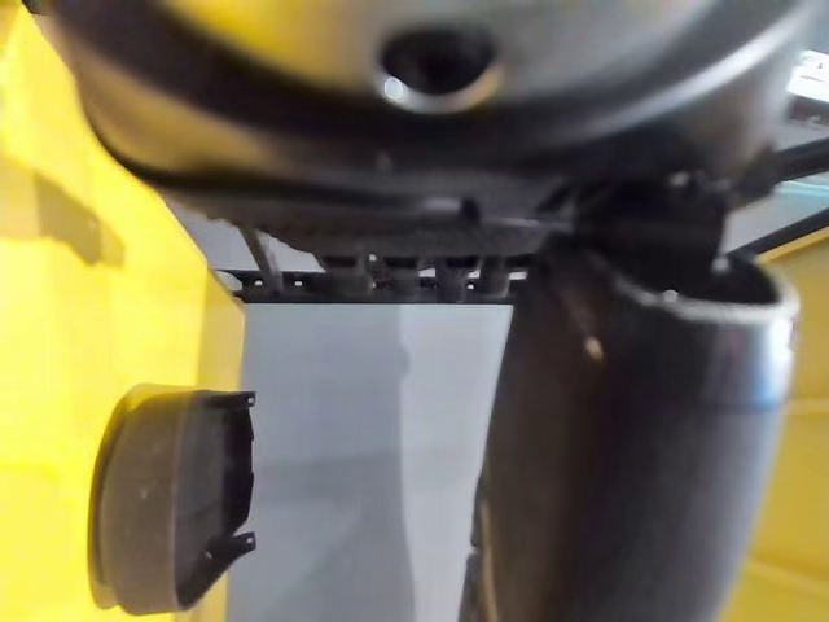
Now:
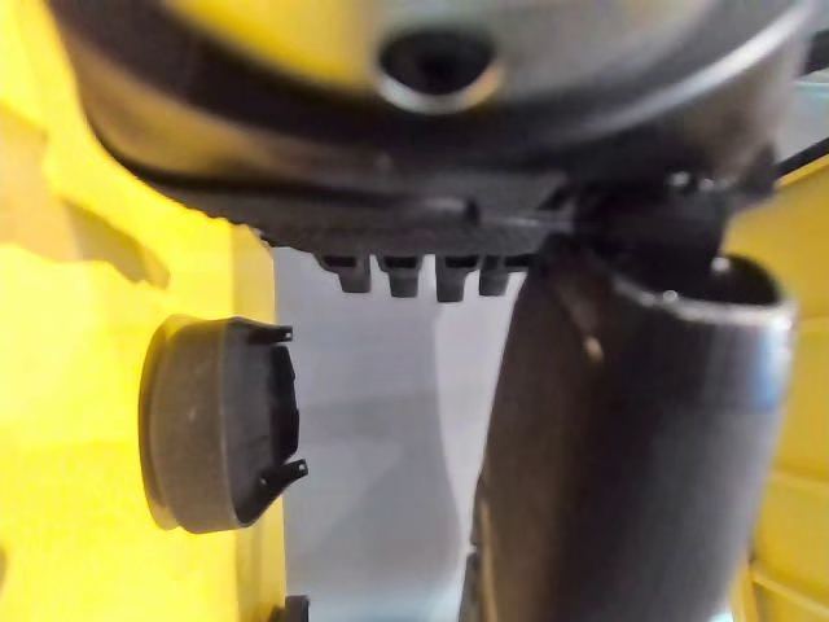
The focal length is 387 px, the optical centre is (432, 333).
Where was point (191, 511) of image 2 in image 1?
[132, 592]
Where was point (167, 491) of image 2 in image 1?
[111, 570]
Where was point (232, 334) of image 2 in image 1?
[194, 403]
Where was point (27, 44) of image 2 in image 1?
[36, 154]
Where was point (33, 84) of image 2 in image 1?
[37, 190]
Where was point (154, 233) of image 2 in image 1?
[131, 309]
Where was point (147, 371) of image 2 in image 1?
[104, 446]
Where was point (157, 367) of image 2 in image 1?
[115, 441]
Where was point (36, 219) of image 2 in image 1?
[24, 313]
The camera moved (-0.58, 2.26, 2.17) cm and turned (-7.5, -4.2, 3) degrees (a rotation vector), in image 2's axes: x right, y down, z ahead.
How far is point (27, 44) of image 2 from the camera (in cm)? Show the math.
In image 1: (36, 154)
Lens distortion: too large to triangulate
Depth by eye ≈ 14.2 cm
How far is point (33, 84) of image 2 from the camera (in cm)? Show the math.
In image 1: (37, 190)
Lens distortion: too large to triangulate
Depth by eye ≈ 14.5 cm
